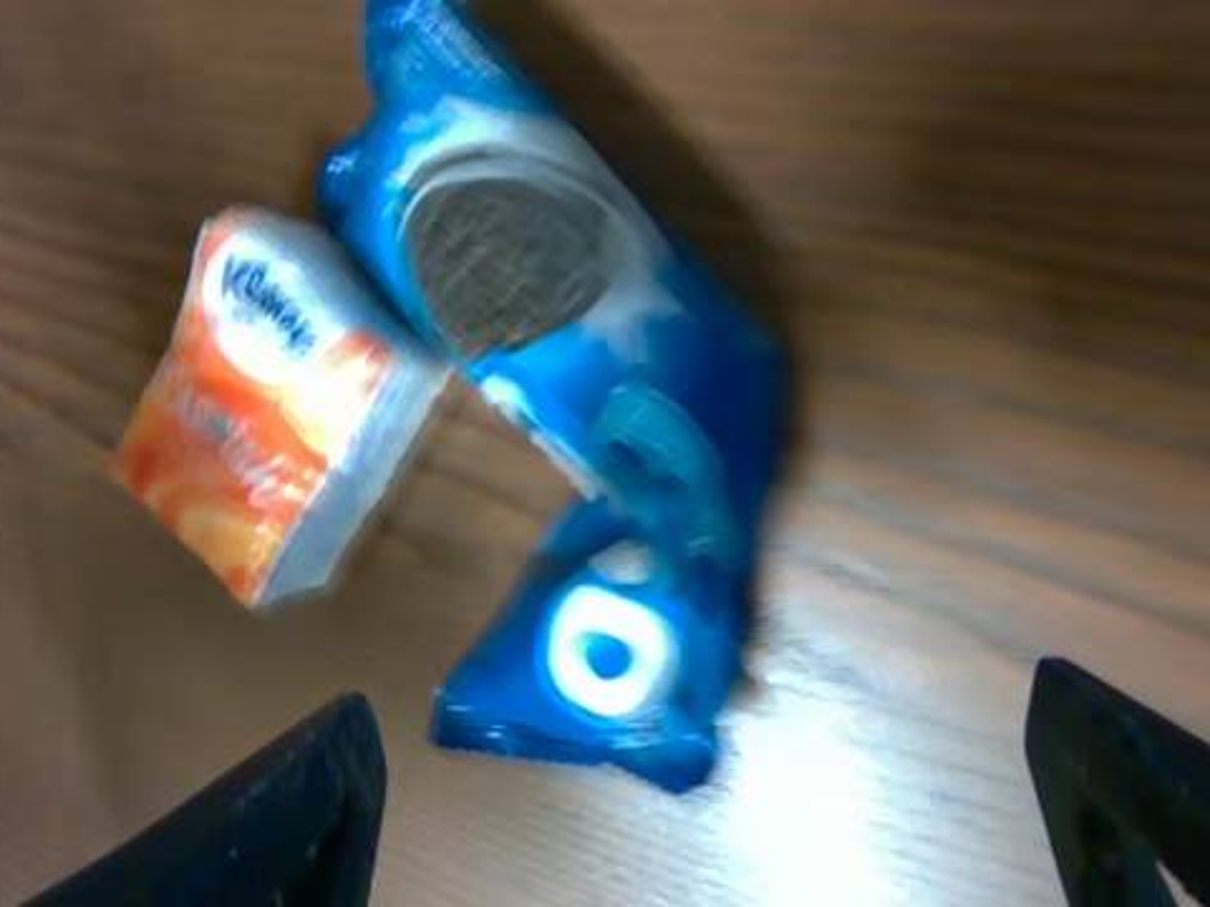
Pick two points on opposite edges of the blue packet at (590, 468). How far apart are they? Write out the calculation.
Physical size: about 14.0 cm
Edges: (505, 55), (655, 781)
Size in the image = sqrt((655 - 505)^2 + (781 - 55)^2) = 741 px
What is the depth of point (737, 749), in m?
0.175
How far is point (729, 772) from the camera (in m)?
0.177
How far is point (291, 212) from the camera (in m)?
0.201
